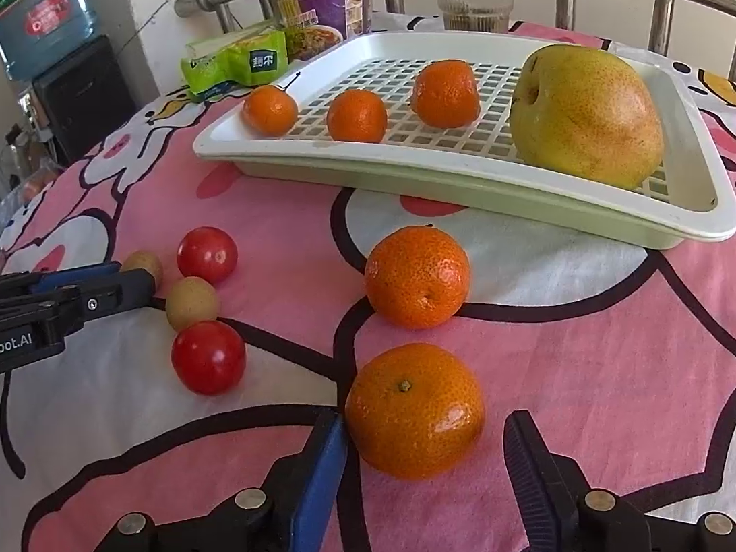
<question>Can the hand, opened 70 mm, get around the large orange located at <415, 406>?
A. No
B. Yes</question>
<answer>B.</answer>
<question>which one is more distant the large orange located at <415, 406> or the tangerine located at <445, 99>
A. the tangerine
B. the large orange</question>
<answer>A.</answer>
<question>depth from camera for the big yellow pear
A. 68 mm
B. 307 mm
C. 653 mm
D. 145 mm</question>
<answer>D.</answer>
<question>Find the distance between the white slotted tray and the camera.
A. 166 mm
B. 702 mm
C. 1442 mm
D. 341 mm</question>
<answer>A.</answer>
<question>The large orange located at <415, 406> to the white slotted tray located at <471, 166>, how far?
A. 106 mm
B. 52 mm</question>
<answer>A.</answer>
